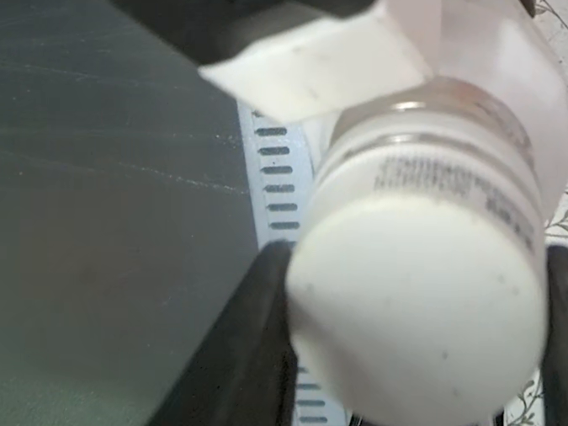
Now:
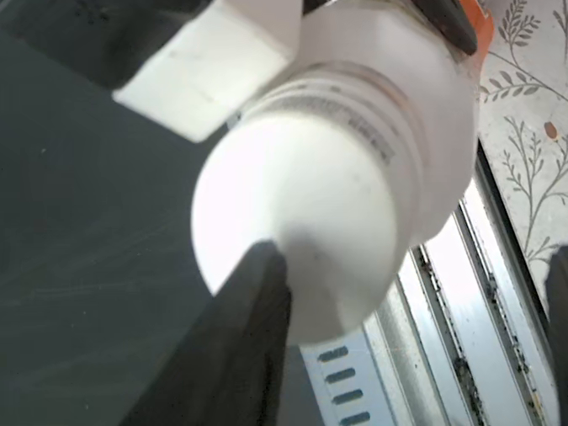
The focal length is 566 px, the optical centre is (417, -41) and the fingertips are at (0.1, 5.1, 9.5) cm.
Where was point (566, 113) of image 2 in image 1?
[565, 41]
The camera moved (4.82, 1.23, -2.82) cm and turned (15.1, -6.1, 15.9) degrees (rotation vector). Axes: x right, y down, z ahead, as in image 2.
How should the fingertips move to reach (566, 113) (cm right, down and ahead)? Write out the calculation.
Same point in image 1: (565, 41)
Lens distortion: small
Corrected for the turn = (565, 41) rotated by (-15.1, 6.1, -15.9) degrees = (685, 148)
Parallax in x = 685 - 566 = 119 px
Pixels from centre = 685 - 417 = 268 px
Depth = (focal length * move right - pixels from centre * move ahead) / parallax = (566 * 4.82 - 268 * (-2.82)) / 119 = (2728.12 - (-755.76)) / 119 = 3483.88 / 119 = 29.3 cm
Right of the camera: about 7.8 cm
Down from the camera: about 7.4 cm
From the fingertips = (right, down, depth) - fingertips = (7.8, 7.4, 29.3) - (0.1, 5.1, 9.5) = (7.7, 2.3, 19.8) cm
Would closing now pinch that exact spot? no
